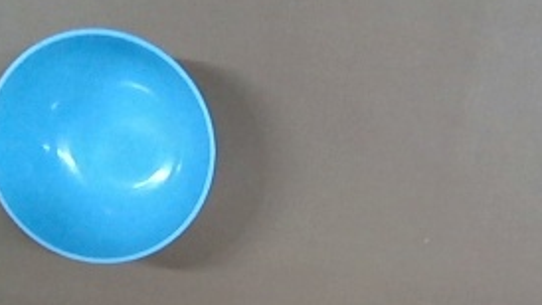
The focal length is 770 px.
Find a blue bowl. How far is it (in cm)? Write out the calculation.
Location: (99, 145)
Edge pixels: (99, 30), (99, 262)
Size in the image = 262 - 30 = 232 px
Real size ~ 13.3 cm
Depth = focal length * real size / size in the image = 770 * 13.3 / 232 = 44.1 cm
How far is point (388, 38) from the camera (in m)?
0.48
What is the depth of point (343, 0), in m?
0.48
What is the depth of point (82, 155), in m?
0.48
